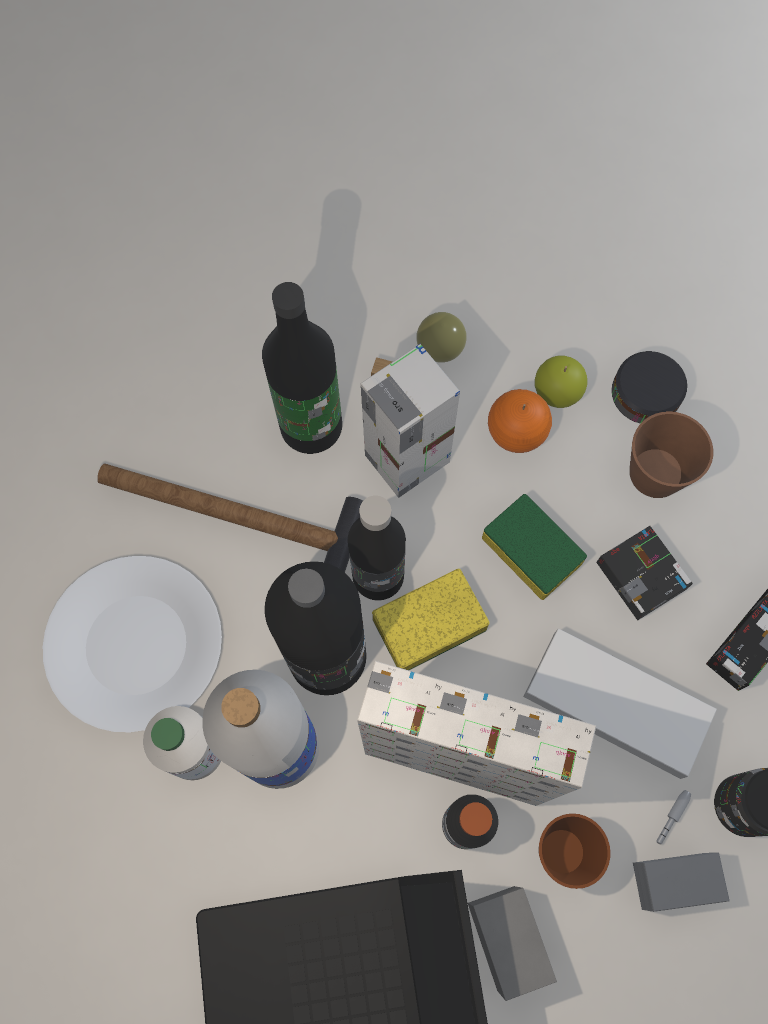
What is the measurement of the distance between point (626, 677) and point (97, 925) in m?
0.616

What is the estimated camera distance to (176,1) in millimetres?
1466

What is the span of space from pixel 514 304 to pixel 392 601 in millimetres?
425

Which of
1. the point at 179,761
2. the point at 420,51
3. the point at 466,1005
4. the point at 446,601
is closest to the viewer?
the point at 466,1005

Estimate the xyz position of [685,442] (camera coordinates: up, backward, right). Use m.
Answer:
(0.081, -1.201, 0.351)

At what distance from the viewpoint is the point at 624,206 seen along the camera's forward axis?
1351 millimetres

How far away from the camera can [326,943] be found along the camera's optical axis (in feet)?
3.458

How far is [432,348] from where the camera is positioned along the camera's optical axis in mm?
1235

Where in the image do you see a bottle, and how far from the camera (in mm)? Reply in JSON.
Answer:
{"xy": [470, 822], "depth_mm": 963}

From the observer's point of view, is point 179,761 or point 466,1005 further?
point 179,761

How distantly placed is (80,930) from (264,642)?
0.352 meters

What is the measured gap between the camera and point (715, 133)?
1.387 meters

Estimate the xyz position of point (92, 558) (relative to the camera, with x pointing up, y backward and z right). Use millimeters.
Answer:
(-54, -1201, -339)

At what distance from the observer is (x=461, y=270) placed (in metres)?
1.322

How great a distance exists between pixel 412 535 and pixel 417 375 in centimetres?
22.6

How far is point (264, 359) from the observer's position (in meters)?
1.069

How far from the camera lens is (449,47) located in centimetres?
143.7

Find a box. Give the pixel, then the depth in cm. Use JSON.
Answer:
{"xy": [409, 419], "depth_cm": 103.9}

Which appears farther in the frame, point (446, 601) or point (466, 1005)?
point (446, 601)
